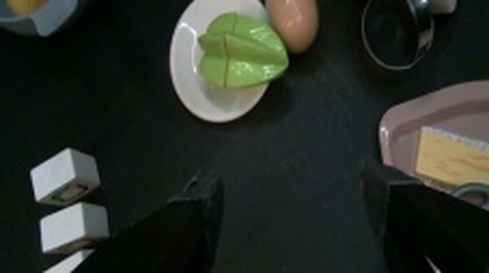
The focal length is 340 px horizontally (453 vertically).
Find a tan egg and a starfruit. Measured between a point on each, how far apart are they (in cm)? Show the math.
Tan egg: at (291, 9), depth: about 26.7 cm
Starfruit: at (240, 50), depth: about 26.4 cm
Offset across the image: about 4.7 cm
Depth offset = 26.7 - 26.4 = 0.3 cm
Distance = sqrt(offset across the image^2 + depth offset^2) = sqrt(4.7^2 + 0.3^2) = 4.7 cm
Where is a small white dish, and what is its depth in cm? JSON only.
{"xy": [205, 99], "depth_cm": 29.6}
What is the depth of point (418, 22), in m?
0.233
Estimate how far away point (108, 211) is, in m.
0.297
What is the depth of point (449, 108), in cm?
27.1
